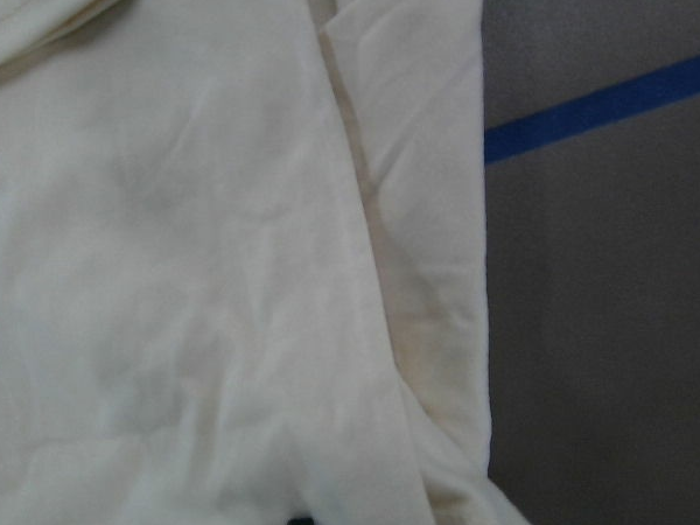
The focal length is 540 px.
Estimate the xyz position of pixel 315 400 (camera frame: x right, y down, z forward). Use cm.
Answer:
(-1.0, 4.1, 15.9)

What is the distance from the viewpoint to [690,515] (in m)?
0.152

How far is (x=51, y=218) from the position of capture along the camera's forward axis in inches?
7.60

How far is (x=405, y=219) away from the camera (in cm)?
15.3

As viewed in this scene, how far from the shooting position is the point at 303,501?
0.537 ft

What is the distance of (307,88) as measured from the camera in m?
0.162

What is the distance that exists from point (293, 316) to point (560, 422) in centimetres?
8.6

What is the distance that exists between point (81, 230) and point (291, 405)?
9.7 cm

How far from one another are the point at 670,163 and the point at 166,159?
0.503 feet

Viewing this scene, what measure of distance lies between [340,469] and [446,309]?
2.15 inches

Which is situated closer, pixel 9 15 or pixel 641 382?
pixel 641 382

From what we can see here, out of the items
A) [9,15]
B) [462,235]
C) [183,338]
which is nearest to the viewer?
[462,235]

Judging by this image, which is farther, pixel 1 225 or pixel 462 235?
pixel 1 225

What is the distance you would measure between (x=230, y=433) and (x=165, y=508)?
0.040 metres

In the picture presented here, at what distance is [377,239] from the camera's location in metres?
0.156

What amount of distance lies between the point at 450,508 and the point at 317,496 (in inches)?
1.53

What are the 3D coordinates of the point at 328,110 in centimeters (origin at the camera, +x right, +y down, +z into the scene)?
(-0.6, -4.5, 16.0)

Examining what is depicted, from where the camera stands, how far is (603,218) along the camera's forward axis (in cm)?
15.4

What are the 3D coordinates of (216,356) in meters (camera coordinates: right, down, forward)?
(-0.042, 0.030, 0.171)

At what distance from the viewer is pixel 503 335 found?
0.163m

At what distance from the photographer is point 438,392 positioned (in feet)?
0.519

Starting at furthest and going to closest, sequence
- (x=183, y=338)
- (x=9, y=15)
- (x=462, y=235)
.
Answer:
1. (x=9, y=15)
2. (x=183, y=338)
3. (x=462, y=235)
